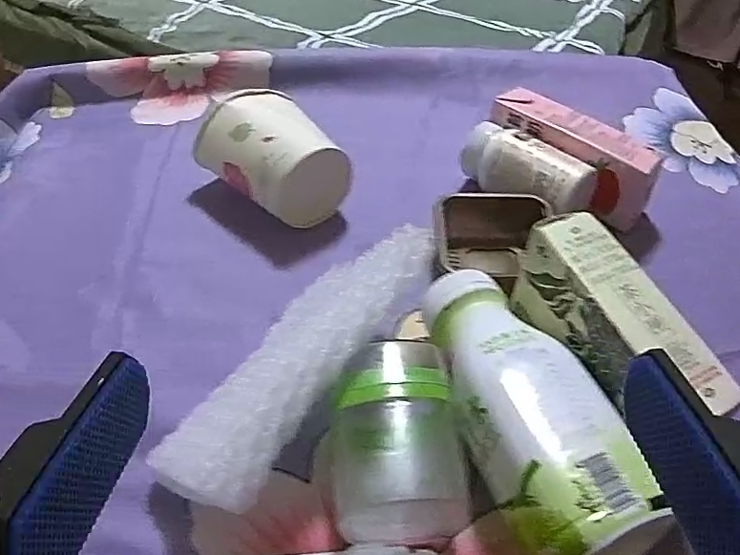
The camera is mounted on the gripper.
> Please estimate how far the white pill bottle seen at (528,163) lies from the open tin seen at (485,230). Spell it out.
Five centimetres
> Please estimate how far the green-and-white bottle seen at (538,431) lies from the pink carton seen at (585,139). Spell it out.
Twenty-two centimetres
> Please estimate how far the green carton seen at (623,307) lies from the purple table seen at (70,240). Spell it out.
Thirty-two centimetres
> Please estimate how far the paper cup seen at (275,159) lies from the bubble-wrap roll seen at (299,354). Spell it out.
Fifteen centimetres
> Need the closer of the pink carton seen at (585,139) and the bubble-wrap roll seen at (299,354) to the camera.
The bubble-wrap roll
